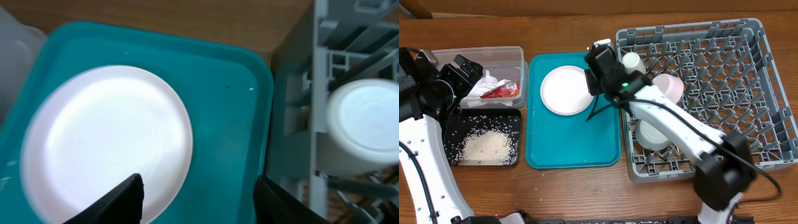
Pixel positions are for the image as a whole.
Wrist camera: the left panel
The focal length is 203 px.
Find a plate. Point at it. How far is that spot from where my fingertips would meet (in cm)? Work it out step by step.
Where the fingertips would meet: at (197, 185), depth ≈ 9.5 cm
Plate: at (107, 143), depth ≈ 24.9 cm
Forward = object depth - fingertip depth = 24.9 - 9.5 = 15.4 cm
Right of the fingertips ≈ -11.2 cm
Down from the fingertips ≈ 0.5 cm
Distance = √(forward² + right² + down²) = √(15.4² + (-11.2)² + 0.5²) = 19.0 cm
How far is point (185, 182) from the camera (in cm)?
23.3
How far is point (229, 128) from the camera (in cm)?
24.6
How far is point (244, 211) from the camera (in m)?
0.216
